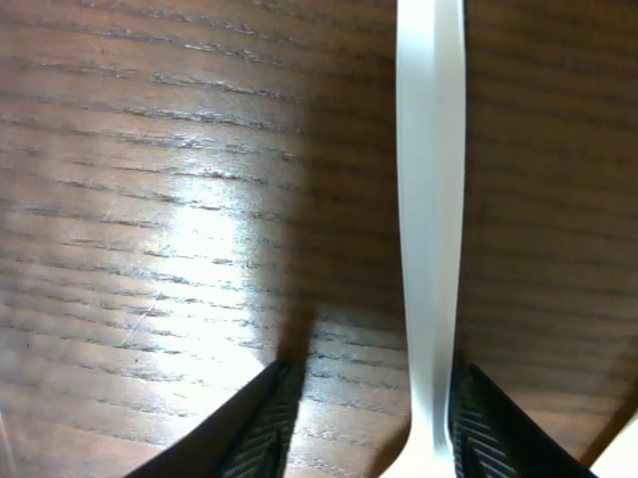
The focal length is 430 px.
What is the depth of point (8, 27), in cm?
7.0
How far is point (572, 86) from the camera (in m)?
0.07
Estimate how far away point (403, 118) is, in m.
0.07
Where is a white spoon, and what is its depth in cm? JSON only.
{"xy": [443, 167], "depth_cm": 7.8}
